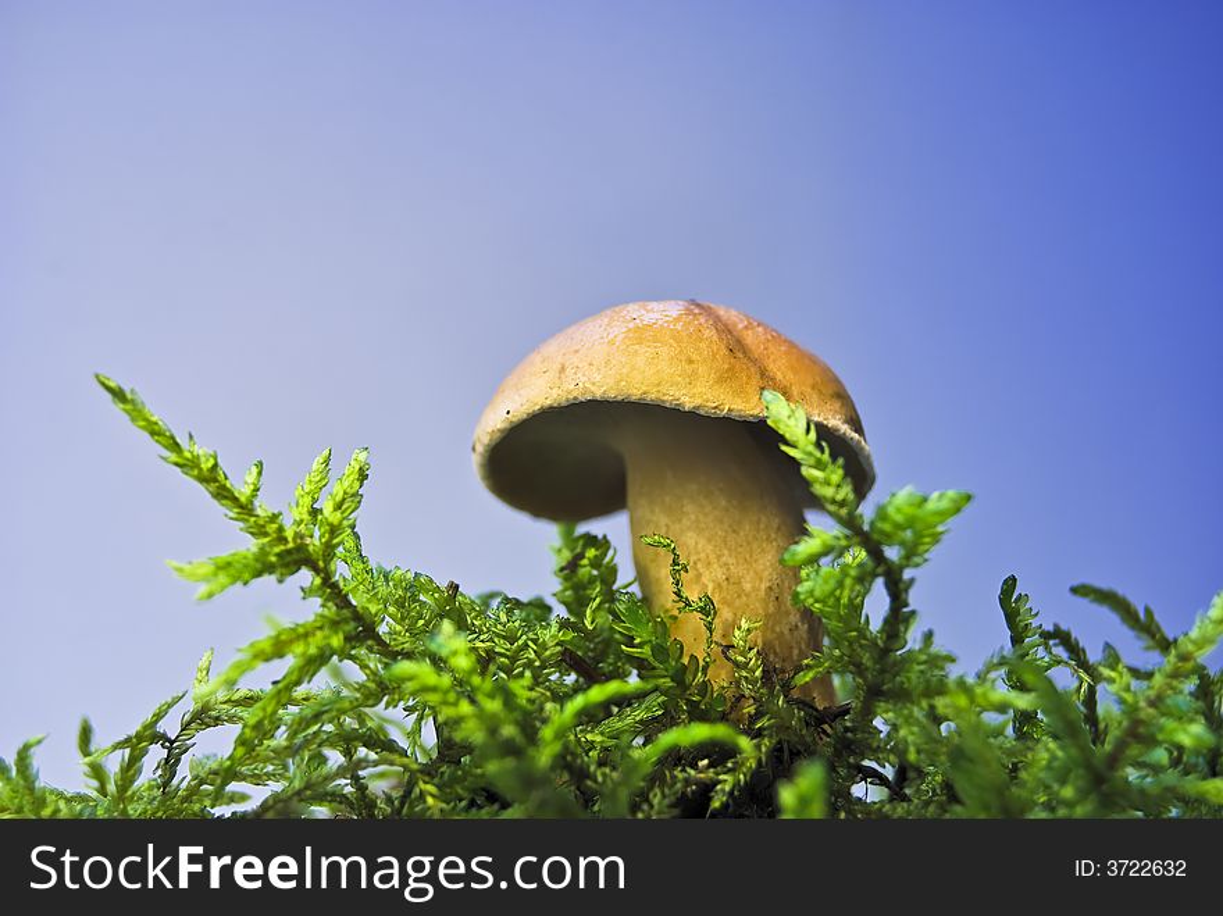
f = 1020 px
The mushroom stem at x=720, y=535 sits 3 in from the camera.
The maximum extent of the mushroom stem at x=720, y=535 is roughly 1 in.
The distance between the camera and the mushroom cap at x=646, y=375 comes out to 3 in.
